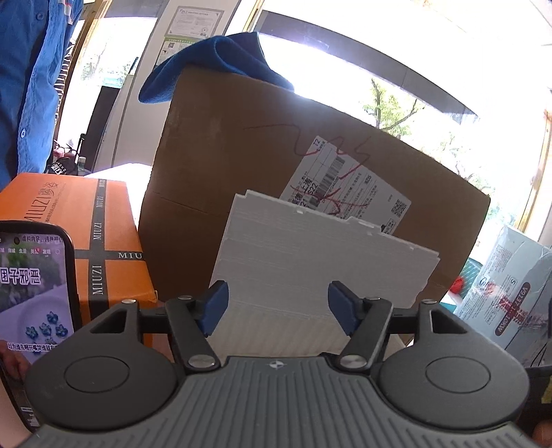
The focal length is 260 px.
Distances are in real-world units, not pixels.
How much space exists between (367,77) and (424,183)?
350.4cm

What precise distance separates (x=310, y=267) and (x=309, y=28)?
3.658m

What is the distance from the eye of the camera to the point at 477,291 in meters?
0.425

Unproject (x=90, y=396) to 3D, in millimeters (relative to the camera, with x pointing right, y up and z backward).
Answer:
(-43, -40, -38)

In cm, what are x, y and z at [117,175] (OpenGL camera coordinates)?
(-49.8, 15.7, -68.9)

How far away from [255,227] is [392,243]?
0.399 ft

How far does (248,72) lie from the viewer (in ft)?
0.755

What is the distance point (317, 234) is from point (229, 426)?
0.170 m

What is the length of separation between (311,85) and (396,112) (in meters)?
1.250

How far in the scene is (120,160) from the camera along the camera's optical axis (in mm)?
1593

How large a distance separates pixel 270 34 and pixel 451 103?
109.33 inches

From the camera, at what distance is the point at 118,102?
163.5cm

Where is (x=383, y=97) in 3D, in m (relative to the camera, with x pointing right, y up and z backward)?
(1.469, 1.768, -3.023)

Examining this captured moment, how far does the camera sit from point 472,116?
9.267 ft

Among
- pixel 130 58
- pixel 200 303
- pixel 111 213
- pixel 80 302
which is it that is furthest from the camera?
pixel 130 58

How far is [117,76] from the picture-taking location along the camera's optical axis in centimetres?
205.9

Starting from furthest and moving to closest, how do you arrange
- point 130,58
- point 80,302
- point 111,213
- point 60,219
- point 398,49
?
point 398,49
point 130,58
point 111,213
point 60,219
point 80,302

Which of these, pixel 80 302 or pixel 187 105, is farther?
pixel 187 105

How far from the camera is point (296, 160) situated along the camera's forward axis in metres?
0.246

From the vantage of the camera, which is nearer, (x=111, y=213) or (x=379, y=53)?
(x=111, y=213)

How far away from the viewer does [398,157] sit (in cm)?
24.5

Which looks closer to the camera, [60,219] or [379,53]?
[60,219]

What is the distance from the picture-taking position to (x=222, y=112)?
0.755ft
